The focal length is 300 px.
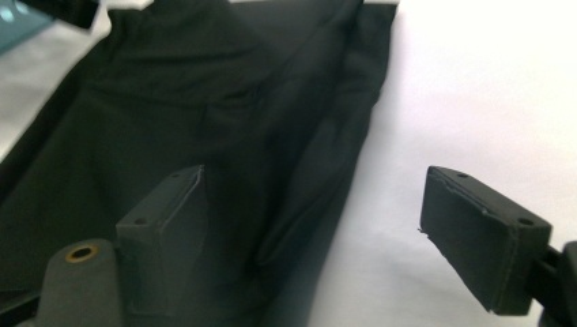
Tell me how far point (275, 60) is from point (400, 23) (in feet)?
0.322

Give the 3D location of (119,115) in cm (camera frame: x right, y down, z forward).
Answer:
(-11.1, -3.2, 19.3)

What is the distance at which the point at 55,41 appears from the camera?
273 millimetres

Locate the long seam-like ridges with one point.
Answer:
(317, 141)

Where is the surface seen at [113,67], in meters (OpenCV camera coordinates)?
(-0.131, -0.072, 0.221)

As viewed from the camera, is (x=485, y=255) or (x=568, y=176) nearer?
(x=485, y=255)

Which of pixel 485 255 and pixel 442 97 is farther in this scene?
pixel 442 97

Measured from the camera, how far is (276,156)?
0.157 metres

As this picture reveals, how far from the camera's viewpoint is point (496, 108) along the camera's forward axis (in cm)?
16.1

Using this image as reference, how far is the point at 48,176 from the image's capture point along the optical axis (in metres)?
0.178

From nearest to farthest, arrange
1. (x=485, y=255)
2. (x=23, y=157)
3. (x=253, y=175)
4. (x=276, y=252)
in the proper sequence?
(x=485, y=255), (x=276, y=252), (x=253, y=175), (x=23, y=157)

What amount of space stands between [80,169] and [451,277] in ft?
0.672

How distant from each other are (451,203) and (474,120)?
0.099m

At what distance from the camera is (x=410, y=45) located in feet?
0.658

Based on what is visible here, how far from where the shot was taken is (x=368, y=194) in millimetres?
137

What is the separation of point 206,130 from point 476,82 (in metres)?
0.163

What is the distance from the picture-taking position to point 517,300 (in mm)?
66

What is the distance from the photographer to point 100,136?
186 mm
